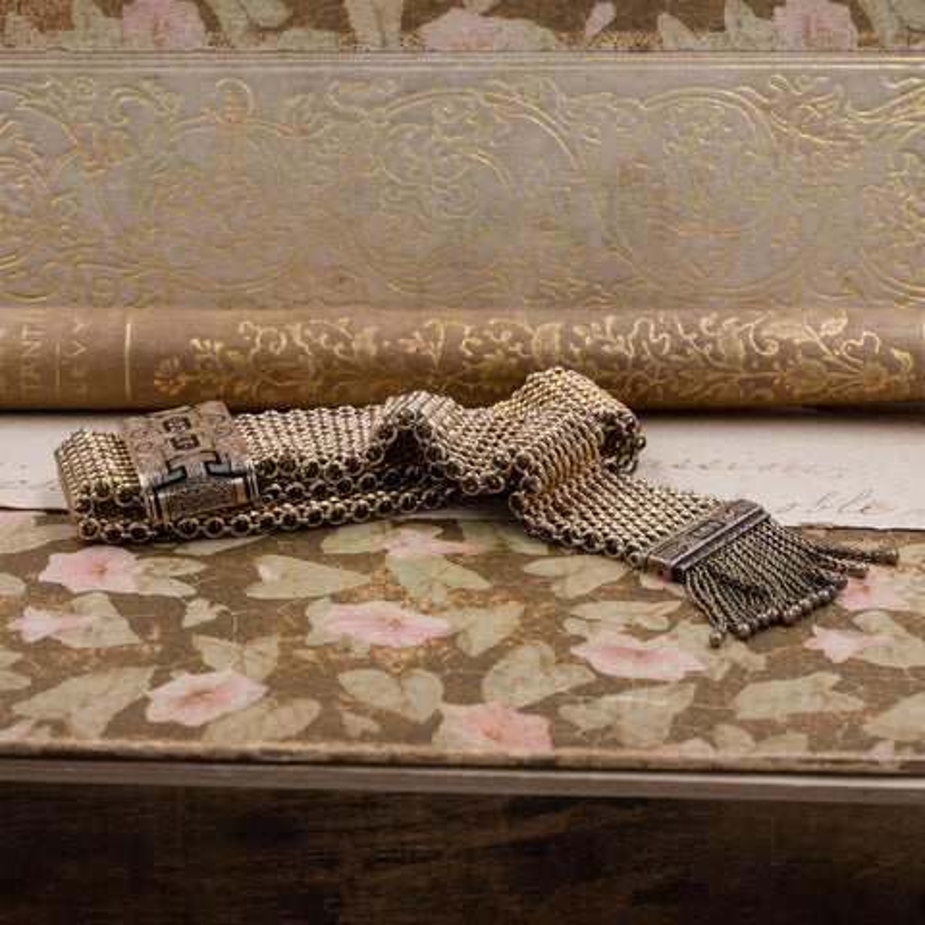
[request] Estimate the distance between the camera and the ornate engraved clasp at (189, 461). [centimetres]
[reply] 25.2
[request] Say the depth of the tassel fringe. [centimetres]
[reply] 23.6
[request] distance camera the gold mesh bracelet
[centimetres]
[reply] 25.8
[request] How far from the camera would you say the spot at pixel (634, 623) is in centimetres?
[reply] 22.9
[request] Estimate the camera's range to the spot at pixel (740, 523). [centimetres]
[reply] 24.8
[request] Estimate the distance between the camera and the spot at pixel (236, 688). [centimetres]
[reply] 21.3
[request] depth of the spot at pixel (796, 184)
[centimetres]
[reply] 32.0
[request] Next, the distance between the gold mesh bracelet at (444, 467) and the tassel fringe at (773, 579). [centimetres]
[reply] 5.3
